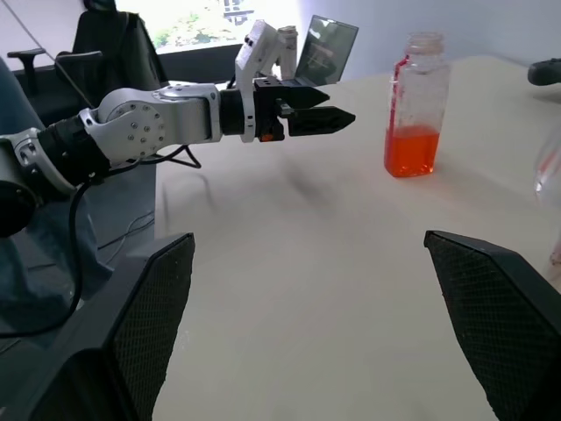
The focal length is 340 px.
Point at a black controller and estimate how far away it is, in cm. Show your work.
Pixel: (544, 74)
Opposite edges: (544, 61), (544, 85)
Span in the image = 85 - 61 = 24 px
Actual span ≈ 3.5 cm
Distance = focal length × actual span / span in the image = 340 × 3.5 / 24 = 49.6 cm
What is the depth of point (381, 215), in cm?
35.3
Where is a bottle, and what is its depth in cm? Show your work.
Pixel: (422, 74)
Opposite edges: (410, 175), (425, 32)
Span in the image = √((425 - 410)² + (175 - 32)²) = 144 px
Actual span ≈ 14.8 cm
Distance = focal length × actual span / span in the image = 340 × 14.8 / 144 = 34.9 cm
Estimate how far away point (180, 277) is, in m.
0.090
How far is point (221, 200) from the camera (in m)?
0.404
